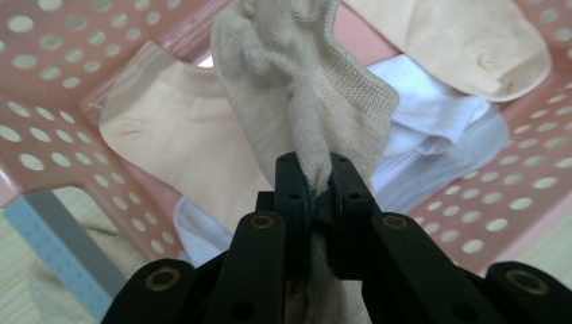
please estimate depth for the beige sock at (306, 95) 3.8 inches
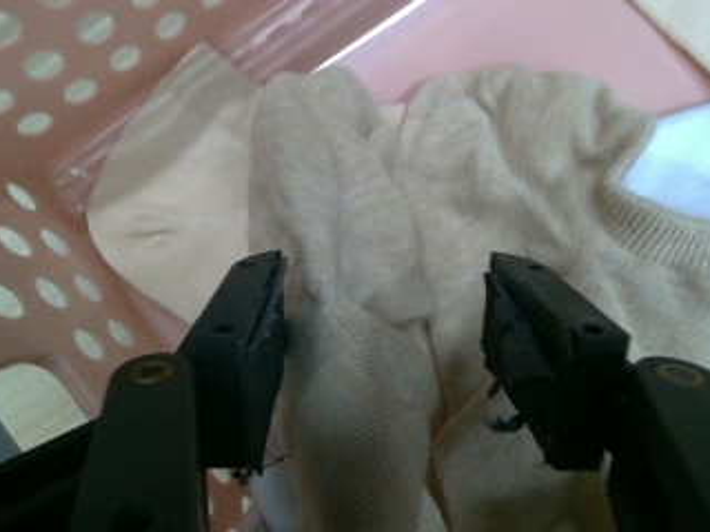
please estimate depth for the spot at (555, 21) 6.0 inches
